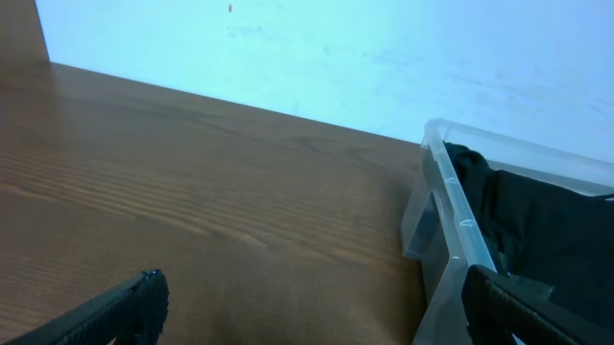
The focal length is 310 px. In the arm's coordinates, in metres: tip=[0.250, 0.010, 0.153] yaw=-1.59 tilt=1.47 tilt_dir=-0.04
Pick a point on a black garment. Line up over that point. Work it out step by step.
Black garment: at (537, 216)
Going straight down, the gripper lands: below the image
Gap right in the image ≈ 0.174 m
Gap up in the image ≈ 0.110 m
Image right, in the arm's axes = (cos(yaw), sin(yaw)) = (cos(-1.59), sin(-1.59)) = (-0.019, -1.000)
Image up, in the arm's axes = (-sin(yaw), cos(yaw)) = (1.000, -0.019)
Move = gap right × image right + gap up × image up = 0.174 × (-0.019, -1.000) + 0.110 × (1.000, -0.019) = (0.107, -0.176) m
Goal = tip + move = (0.250, 0.010) + (0.107, -0.176) = (0.357, -0.166) m
Distance to move = √(0.107² + (-0.176)²) = 0.206 m
Already lined up (within 0.02 m)? 0.206 ≥ 0.02, so no
